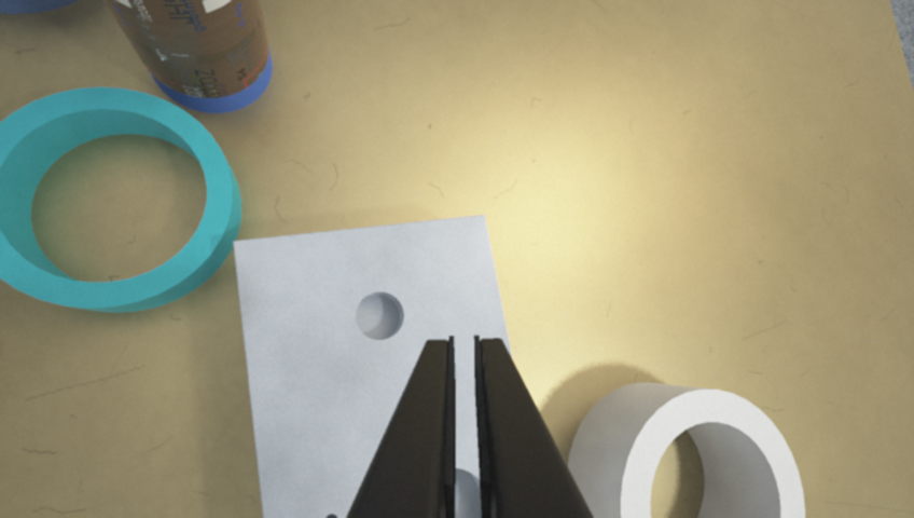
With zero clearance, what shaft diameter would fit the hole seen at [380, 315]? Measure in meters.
0.021

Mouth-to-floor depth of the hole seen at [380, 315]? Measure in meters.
0.011

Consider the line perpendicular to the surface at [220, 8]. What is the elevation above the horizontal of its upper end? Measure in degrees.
0

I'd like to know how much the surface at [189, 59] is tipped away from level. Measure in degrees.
90

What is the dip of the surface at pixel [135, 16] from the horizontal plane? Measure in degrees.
90

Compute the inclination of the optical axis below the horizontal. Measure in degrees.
71

